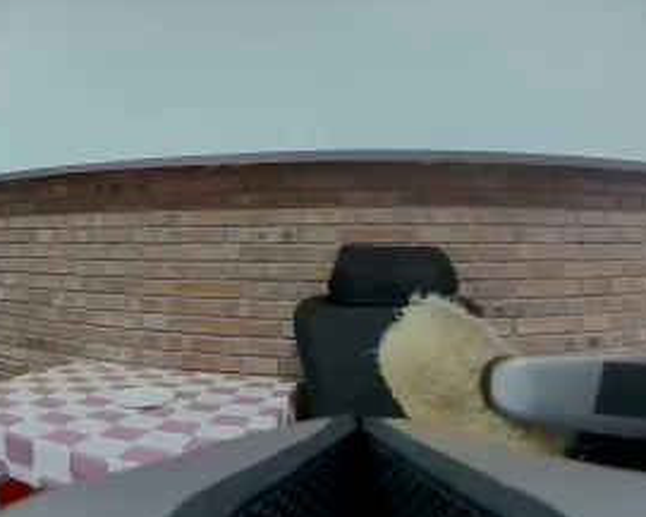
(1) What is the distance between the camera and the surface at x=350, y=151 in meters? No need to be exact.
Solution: approx. 1.00 meters
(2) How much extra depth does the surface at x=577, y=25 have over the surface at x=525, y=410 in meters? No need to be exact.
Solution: approx. 0.81 meters
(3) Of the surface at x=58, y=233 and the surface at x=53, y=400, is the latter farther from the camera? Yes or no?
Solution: no
